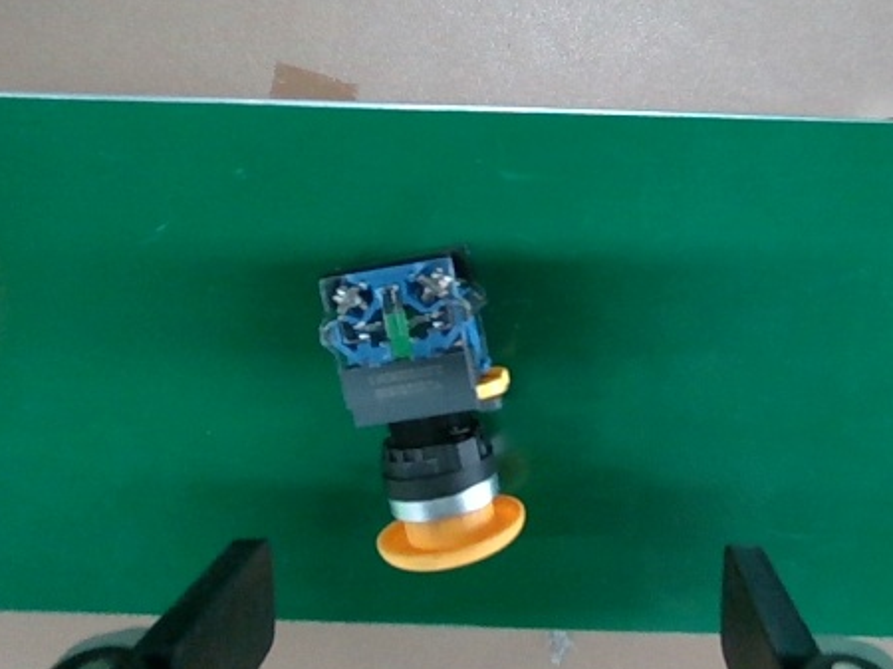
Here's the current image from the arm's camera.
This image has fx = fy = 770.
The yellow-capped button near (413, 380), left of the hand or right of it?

Left.

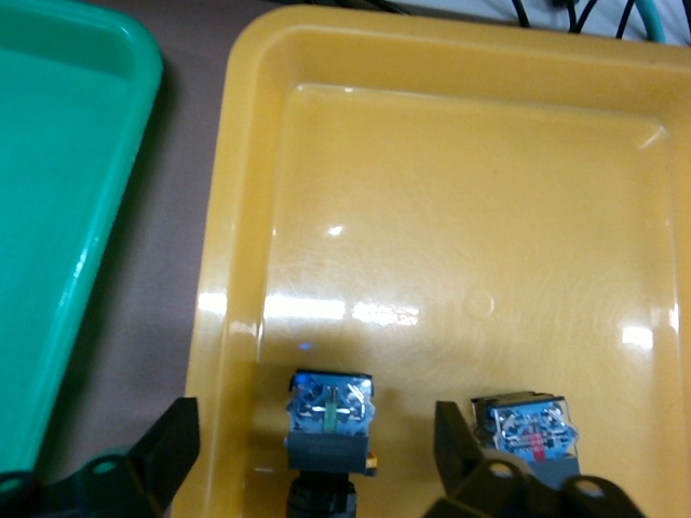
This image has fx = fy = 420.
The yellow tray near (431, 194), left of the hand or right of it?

Right.

